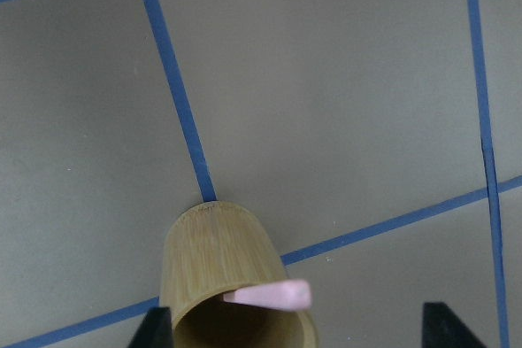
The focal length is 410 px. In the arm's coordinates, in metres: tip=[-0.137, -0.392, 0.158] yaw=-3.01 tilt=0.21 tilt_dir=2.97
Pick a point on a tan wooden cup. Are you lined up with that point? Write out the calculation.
Tan wooden cup: at (219, 251)
Where the gripper would land: (279, 284)
Gap right in the image ≈ -0.021 m
Gap up in the image ≈ -0.002 m
Image right, in the arm's axes = (cos(yaw), sin(yaw)) = (cos(-3.01), sin(-3.01)) = (-0.991, -0.131)
Image up, in the arm's axes = (-sin(yaw), cos(yaw)) = (0.131, -0.991)
Move = gap right × image right + gap up × image up = -0.021 × (-0.991, -0.131) + (-0.002) × (0.131, -0.991) = (0.021, 0.005) m
New position = tip + move = (-0.137, -0.392) + (0.021, 0.005) = (-0.116, -0.387) m
Distance to move = √(0.021² + 0.005²) = 0.022 m
Lined up (within 0.02 m)? 0.022 ≥ 0.02, so no
